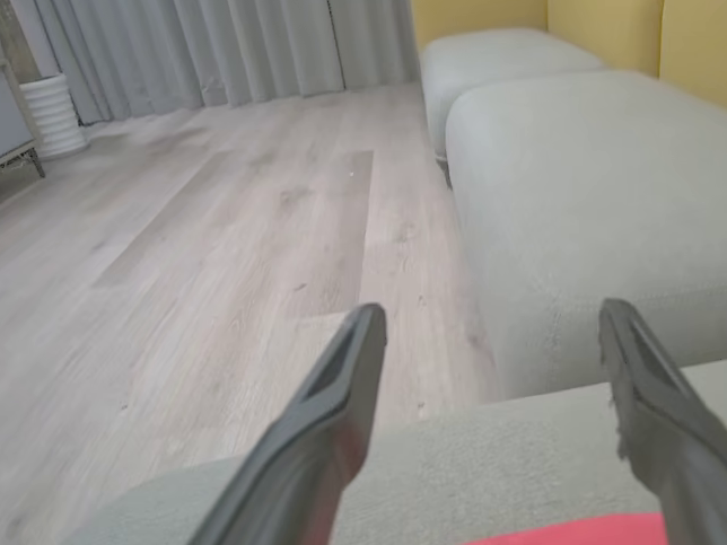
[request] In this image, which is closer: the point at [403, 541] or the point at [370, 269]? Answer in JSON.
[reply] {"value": "point at [403, 541]"}
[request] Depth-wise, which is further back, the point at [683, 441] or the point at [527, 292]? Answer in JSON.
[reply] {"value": "point at [527, 292]"}
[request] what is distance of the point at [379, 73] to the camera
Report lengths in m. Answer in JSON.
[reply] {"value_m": 3.572}
